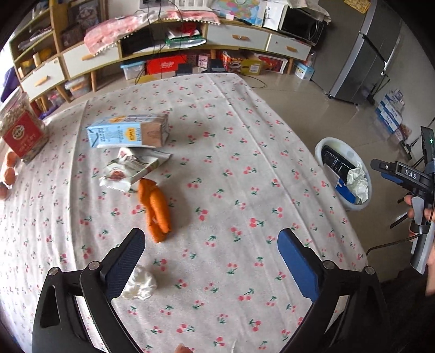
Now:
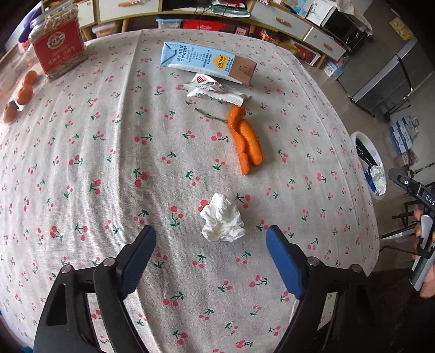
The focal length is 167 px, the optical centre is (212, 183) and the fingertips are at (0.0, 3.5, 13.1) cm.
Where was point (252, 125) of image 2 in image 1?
[165, 191]
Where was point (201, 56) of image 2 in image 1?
[115, 133]
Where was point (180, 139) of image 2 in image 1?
[110, 217]
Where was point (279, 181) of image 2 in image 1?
[197, 241]
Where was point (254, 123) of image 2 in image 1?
[171, 186]
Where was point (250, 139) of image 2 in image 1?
[158, 209]
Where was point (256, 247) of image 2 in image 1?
[176, 302]
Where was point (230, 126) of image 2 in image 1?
[140, 201]
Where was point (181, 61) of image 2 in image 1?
[104, 141]
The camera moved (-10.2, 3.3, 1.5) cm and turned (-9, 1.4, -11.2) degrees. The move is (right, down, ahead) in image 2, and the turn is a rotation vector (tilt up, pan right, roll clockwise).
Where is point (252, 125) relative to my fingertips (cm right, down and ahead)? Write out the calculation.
Match in image 1: (165, 191)
Lens distortion: small
Without the rotation = (165, 191) rotated by (9, -1.4, 11.2) degrees = (162, 155)
Parallax in x = 162 − 252 = -90 px
Pixels from centre = 162 − 212 = -50 px
Depth = (focal length × move right − pixels from centre × move ahead) / parallax = (167 × (-10.2) − (-50) × 1.5) / (-90) = (-1703.4 − (-75)) / (-90) = -1628.4 / (-90) = 18.1 cm
Right of the camera ≈ 4.6 cm
Down from the camera ≈ -6.7 cm
From the fingertips = (right, down, depth) − fingertips = (4.6, -6.7, 18.1) − (0.0, 3.5, 13.1) = (4.6, -10.2, 5.0) cm
Is that point where the fingertips would close? no
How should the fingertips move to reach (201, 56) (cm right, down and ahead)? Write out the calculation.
Match in image 1: (115, 133)
Lens distortion: too large to triangulate
Depth ≈ 15.5 cm
Right of the camera ≈ -1.3 cm
Down from the camera ≈ -15.1 cm
From the fingertips = (right, down, depth) − fingertips = (-1.3, -15.1, 15.5) − (0.0, 3.5, 13.1) = (-1.3, -18.6, 2.4) cm
Is that point where the fingertips would close? no
